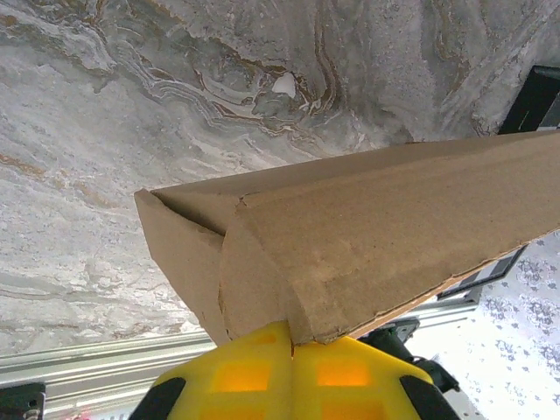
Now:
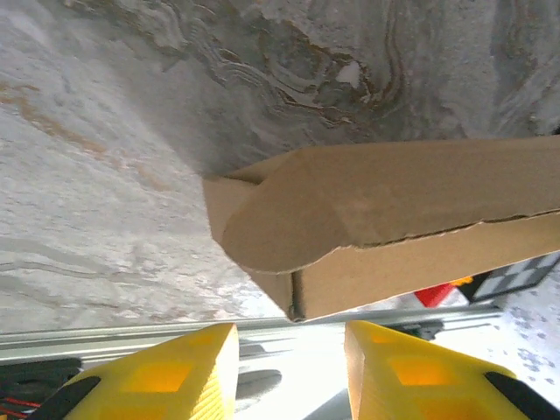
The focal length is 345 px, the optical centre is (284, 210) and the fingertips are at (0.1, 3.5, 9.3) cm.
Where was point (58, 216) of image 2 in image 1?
[2, 240]
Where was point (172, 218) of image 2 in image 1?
[123, 234]
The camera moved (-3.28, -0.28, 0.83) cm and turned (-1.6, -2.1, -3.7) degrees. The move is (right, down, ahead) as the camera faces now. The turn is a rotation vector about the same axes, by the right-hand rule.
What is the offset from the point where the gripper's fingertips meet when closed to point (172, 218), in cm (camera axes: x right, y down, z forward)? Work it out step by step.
In image 1: (123, 234)
Lens distortion: small
Without the rotation = (123, 234) rotated by (1.6, 2.1, 3.7) degrees = (137, 214)
Shift in x = 137 − 172 = -35 px
Pixels from centre = 137 − 284 = -147 px
Depth = (focal length × move right − pixels from centre × move ahead) ÷ shift = (345 × (-3.28) − (-147) × 0.83) ÷ (-35) = (-1131.6 − (-122.01)) ÷ (-35) = -1009.59 ÷ (-35) = 28.8 cm
Right of the camera = (x − centre x) × depth ÷ focal length = (172 − 284) × 28.8 ÷ 345 = -9.3 cm
Down from the camera = (y − centre y) × depth ÷ focal length = (218 − 210) × 28.8 ÷ 345 = 0.7 cm
From the fingertips = (right, down, depth) − fingertips = (-9.3, 0.7, 28.8) − (0.1, 3.5, 9.3) = (-9.4, -2.8, 19.5) cm
Between the fingers? no
